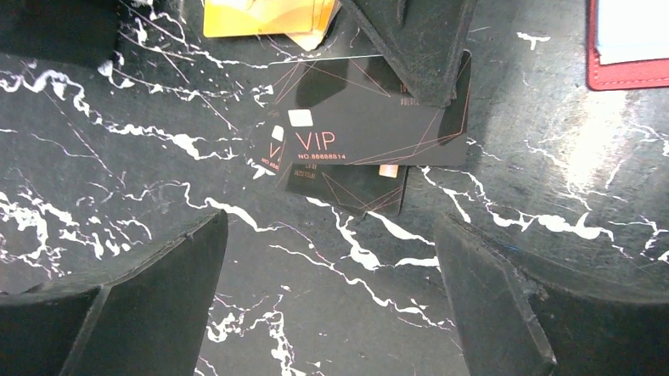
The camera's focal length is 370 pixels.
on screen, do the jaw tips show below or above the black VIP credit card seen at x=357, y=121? Below
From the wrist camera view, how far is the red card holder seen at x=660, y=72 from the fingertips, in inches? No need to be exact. Around 7 inches
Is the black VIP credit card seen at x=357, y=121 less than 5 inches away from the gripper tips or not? Yes
